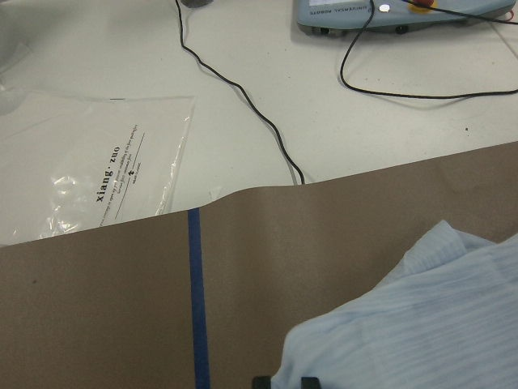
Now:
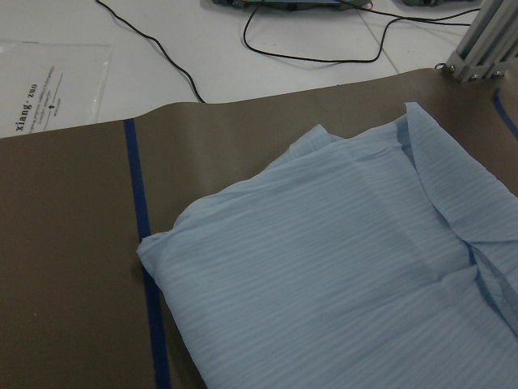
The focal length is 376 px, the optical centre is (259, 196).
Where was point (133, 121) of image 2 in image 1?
[198, 212]
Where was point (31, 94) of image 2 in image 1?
[113, 158]
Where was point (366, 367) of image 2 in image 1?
out of view
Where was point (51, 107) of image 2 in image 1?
[131, 173]
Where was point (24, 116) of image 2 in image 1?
[105, 184]
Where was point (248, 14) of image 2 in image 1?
[346, 44]
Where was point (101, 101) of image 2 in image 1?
[180, 164]
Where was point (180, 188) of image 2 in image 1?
[249, 312]
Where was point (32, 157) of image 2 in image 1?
[88, 260]
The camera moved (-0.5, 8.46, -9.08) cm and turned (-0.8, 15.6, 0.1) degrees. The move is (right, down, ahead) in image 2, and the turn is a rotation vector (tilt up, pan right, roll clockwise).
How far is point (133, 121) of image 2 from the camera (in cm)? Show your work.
Same point in image 1: (198, 212)
Lens distortion: small
Without the rotation = (198, 212) rotated by (0.8, -15.6, -0.1) degrees = (85, 208)
Shift in y = 208 - 121 = 87 px
Pixels from centre = 208 - 196 = 12 px
Depth = (focal length · move down - pixels from centre · move ahead) / shift = (376 · 8.46 - 12 · (-9.08)) / 87 = (3180.96 - (-108.96)) / 87 = 3289.92 / 87 = 37.8 cm
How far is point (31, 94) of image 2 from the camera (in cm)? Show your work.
Same point in image 1: (113, 158)
Lens distortion: small
Without the rotation = (113, 158) rotated by (0.8, -15.6, -0.1) degrees = (-23, 146)
Shift in x = -23 - 31 = -54 px
Pixels from centre = -23 - 259 = -282 px
Depth = (focal length · move right - pixels from centre · move ahead) / shift = (376 · (-0.5) - (-282) · (-9.08)) / (-54) = (-188 - 2560.56) / (-54) = -2748.56 / (-54) = 50.9 cm
